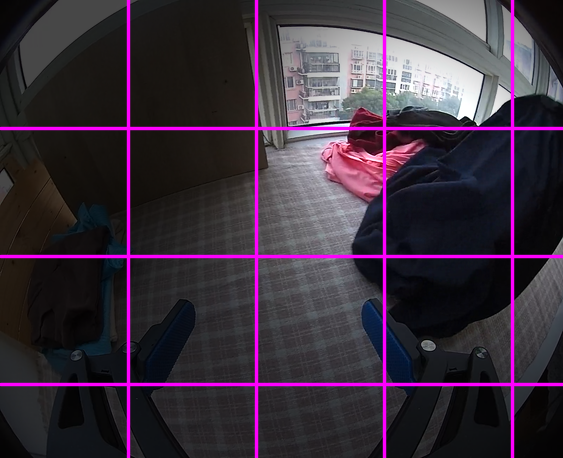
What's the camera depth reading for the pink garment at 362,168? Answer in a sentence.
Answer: The camera is 38.1 cm from the pink garment at 362,168.
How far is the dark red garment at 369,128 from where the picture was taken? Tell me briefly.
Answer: Depth: 41.5 cm.
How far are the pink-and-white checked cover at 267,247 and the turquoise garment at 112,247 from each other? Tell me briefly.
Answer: Approximately 27.7 cm.
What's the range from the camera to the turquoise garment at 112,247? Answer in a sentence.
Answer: It's about 29.9 cm away.
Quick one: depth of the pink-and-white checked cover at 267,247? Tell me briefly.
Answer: Close to 32.8 cm.
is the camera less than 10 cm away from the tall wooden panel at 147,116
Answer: no
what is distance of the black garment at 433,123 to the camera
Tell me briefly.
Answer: Somewhere near 31.7 cm.
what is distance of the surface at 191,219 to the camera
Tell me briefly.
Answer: Maybe 38.1 cm.
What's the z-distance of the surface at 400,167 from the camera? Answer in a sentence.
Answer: It's roughly 30.5 cm from the lens.
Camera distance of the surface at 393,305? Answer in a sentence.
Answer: Its depth is about 25.0 cm.
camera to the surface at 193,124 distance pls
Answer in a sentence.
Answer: I'd say 34.5 cm.
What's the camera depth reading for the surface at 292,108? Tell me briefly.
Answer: Close to 47.9 cm.
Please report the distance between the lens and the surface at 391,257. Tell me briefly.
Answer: 23.4 cm or so.
